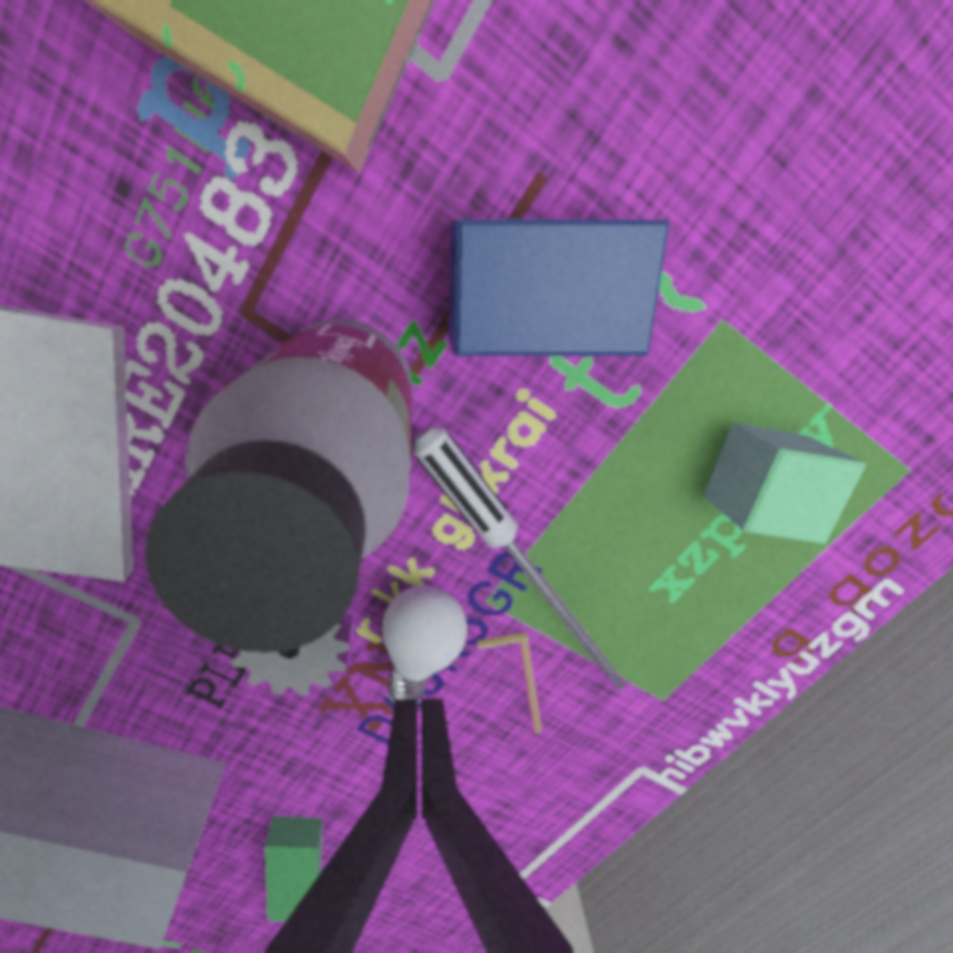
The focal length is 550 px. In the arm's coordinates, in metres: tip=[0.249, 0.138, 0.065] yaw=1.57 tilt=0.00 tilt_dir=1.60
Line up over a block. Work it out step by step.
Block: at (554, 286)
Where the gripper would land: (418, 563)
Offset right in the picture ≈ 0.034 m
Offset up in the picture ≈ 0.099 m
Picture right, in the arm's axes = (cos(yaw), sin(yaw)) = (cos(1.57), sin(1.57)) = (0.001, 1.000)
Picture up, in the arm's axes = (-sin(yaw), cos(yaw)) = (-1.000, 0.001)
Move = offset right · picture right + offset up · picture up = 0.034 · (0.001, 1.000) + 0.099 · (-1.000, 0.001) = (-0.099, 0.034) m
New position = tip + move = (0.249, 0.138) + (-0.099, 0.034) = (0.150, 0.172) m
Distance to move = √((-0.099)² + 0.034²) = 0.105 m
Lined up to begin with (within 0.02 m)? 0.105 ≥ 0.02, so no
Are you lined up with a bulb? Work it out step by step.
Bulb: at (421, 638)
Where the gripper would land: (418, 563)
Offset right in the picture ≈ 0.001 m
Offset up in the picture ≈ -0.011 m
Picture right, in the arm's axes = (cos(yaw), sin(yaw)) = (cos(1.57), sin(1.57)) = (0.001, 1.000)
Picture up, in the arm's axes = (-sin(yaw), cos(yaw)) = (-1.000, 0.001)
Move = offset right · picture right + offset up · picture up = 0.001 · (0.001, 1.000) + (-0.011) · (-1.000, 0.001) = (0.011, 0.001) m
New position = tip + move = (0.249, 0.138) + (0.011, 0.001) = (0.260, 0.139) m
Distance to move = √(0.011² + 0.001²) = 0.011 m
Lined up (within 0.02 m)? 0.011 < 0.02, so yes
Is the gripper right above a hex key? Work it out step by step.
Hex key: at (527, 670)
Where the gripper would land: (418, 563)
Offset right in the picture ≈ 0.044 m
Offset up in the picture ≈ -0.049 m
Picture right, in the arm's axes = (cos(yaw), sin(yaw)) = (cos(1.57), sin(1.57)) = (0.001, 1.000)
Picture up, in the arm's axes = (-sin(yaw), cos(yaw)) = (-1.000, 0.001)
Move = offset right · picture right + offset up · picture up = 0.044 · (0.001, 1.000) + (-0.049) · (-1.000, 0.001) = (0.049, 0.044) m
New position = tip + move = (0.249, 0.138) + (0.049, 0.044) = (0.298, 0.182) m
Distance to move = √(0.049² + 0.044²) = 0.066 m
Lined up (within 0.02 m)? 0.066 ≥ 0.02, so no
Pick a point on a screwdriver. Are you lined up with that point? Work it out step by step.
Screwdriver: at (491, 521)
Where the gripper would land: (418, 563)
Offset right in the picture ≈ 0.024 m
Offset up in the picture ≈ 0.024 m
Picture right, in the arm's axes = (cos(yaw), sin(yaw)) = (cos(1.57), sin(1.57)) = (0.001, 1.000)
Picture up, in the arm's axes = (-sin(yaw), cos(yaw)) = (-1.000, 0.001)
Move = offset right · picture right + offset up · picture up = 0.024 · (0.001, 1.000) + 0.024 · (-1.000, 0.001) = (-0.024, 0.024) m
New position = tip + move = (0.249, 0.138) + (-0.024, 0.024) = (0.225, 0.162) m
Distance to move = √((-0.024)² + 0.024²) = 0.034 m
Lined up (within 0.02 m)? 0.034 ≥ 0.02, so no
